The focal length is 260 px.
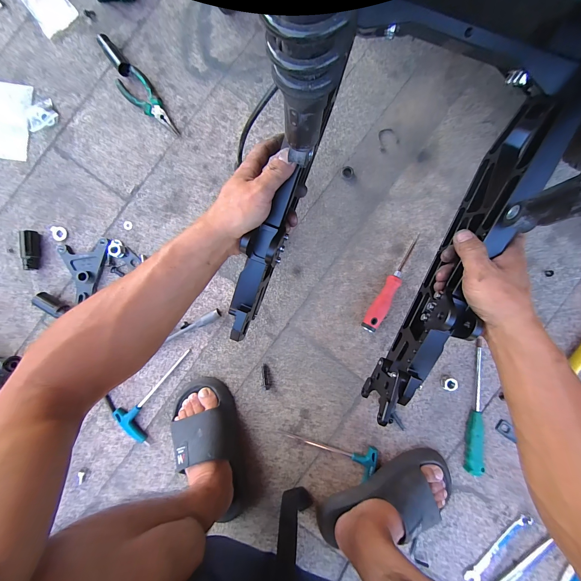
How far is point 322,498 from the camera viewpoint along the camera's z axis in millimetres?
506

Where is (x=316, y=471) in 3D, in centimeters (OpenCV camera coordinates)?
(5.2, 35.2, 51.0)

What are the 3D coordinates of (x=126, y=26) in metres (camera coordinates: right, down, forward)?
(-0.328, -0.529, 0.533)

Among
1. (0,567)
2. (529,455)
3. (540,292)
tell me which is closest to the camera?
(0,567)

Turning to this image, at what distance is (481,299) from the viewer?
261mm

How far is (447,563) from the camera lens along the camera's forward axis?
49.4 cm

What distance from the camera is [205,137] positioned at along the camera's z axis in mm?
526

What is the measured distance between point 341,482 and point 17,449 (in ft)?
1.664

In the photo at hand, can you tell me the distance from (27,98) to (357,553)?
1005mm

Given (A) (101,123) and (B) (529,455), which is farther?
(A) (101,123)

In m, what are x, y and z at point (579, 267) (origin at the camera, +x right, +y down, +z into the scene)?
(0.557, -0.044, 0.497)

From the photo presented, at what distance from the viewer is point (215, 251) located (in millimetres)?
269

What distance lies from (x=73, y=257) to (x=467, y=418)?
0.824 metres

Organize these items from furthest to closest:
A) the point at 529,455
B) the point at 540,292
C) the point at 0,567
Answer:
the point at 540,292
the point at 529,455
the point at 0,567

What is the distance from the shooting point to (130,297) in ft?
0.796

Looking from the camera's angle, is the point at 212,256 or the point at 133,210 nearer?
the point at 212,256

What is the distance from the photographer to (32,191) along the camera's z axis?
534mm

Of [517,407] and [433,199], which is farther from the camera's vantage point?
[433,199]

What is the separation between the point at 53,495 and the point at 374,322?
44.2 cm

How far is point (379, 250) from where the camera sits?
1.693 ft

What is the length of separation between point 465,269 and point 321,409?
0.368 metres

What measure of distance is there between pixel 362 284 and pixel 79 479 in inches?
25.96

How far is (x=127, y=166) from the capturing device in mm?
530
